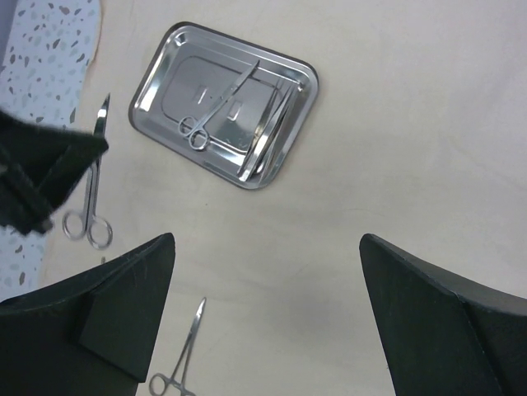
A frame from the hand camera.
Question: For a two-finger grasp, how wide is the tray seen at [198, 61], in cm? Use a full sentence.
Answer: From the image, the width of the tray seen at [198, 61] is estimated at 16.6 centimeters.

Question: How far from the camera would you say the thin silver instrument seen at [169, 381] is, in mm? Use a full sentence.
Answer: The depth of the thin silver instrument seen at [169, 381] is 394 millimeters.

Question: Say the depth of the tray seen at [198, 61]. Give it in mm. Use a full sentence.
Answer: The z-distance from the camera to the tray seen at [198, 61] is 433 millimeters.

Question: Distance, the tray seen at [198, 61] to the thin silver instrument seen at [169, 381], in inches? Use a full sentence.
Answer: The Euclidean distance from the tray seen at [198, 61] to the thin silver instrument seen at [169, 381] measures 16.2 inches.

